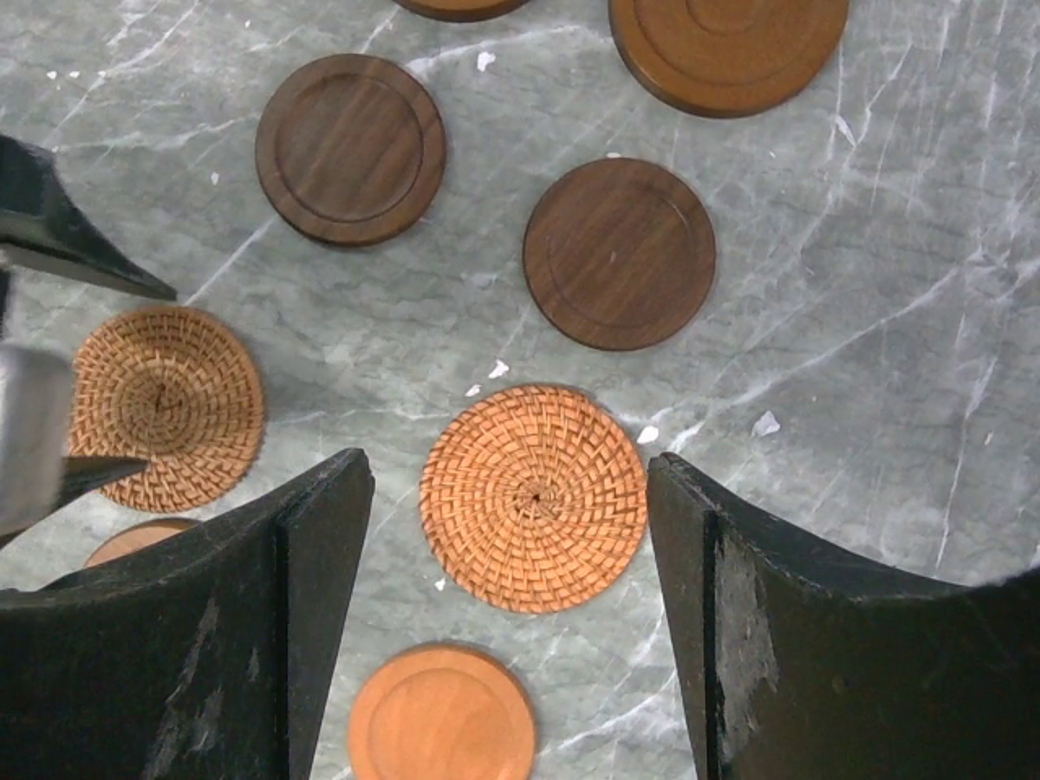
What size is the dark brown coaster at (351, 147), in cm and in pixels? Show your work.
True span ≈ 9.0 cm
Edge pixels: (255, 149), (446, 149)
Apparent span = 446 - 255 = 191 px
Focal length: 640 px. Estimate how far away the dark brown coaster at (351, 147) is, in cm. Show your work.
Distance from the camera = focal length * true span / apparent span = 640 * 9.0 / 191 = 30.2 cm
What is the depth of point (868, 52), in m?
0.301
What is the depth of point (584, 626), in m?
0.307
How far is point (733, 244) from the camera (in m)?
0.303
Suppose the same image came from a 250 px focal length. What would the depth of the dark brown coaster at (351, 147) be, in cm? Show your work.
Distance from the camera = focal length * true span / apparent span = 250 * 9.0 / 191 = 11.8 cm
